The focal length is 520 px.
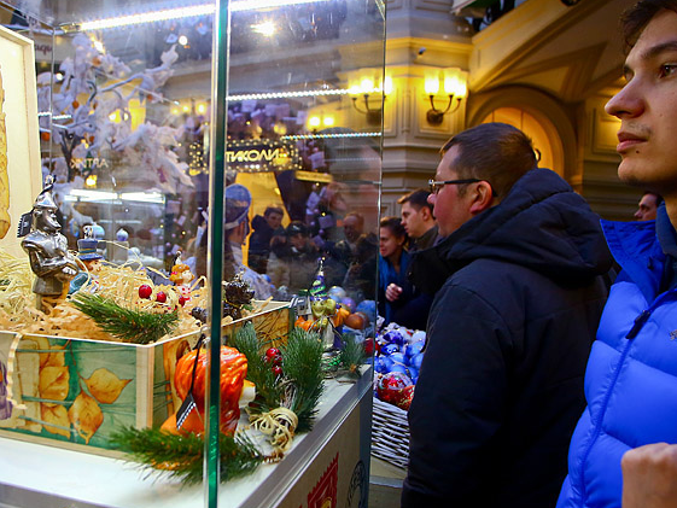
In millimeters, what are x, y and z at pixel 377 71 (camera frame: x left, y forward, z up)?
(-108, 1537, 526)

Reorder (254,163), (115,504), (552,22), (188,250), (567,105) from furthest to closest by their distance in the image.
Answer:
(567,105)
(552,22)
(188,250)
(254,163)
(115,504)

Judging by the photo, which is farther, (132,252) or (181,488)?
(132,252)

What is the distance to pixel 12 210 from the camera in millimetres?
1469

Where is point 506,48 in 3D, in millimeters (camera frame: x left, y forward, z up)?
(-1586, 5170, 1953)

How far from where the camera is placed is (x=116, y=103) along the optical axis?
152cm

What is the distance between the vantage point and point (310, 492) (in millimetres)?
796

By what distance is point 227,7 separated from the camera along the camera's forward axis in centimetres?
51

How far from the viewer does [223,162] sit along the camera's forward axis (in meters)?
0.53

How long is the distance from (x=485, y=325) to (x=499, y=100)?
5758mm

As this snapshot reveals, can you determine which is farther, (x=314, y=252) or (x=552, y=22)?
(x=552, y=22)

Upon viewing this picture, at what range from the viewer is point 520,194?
1172mm

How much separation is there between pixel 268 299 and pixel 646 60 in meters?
0.79

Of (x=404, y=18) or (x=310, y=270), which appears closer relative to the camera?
(x=310, y=270)

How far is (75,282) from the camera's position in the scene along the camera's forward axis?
37.9 inches

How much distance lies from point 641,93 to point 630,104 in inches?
0.6

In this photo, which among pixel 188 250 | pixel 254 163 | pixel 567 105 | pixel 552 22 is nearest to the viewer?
pixel 254 163

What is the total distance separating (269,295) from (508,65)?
4954 millimetres

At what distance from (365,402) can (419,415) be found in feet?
0.76

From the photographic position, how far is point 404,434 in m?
1.53

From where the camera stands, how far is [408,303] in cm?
264

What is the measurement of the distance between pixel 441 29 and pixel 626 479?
5.56 metres

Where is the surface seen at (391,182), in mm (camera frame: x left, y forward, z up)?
(-547, 5573, 745)
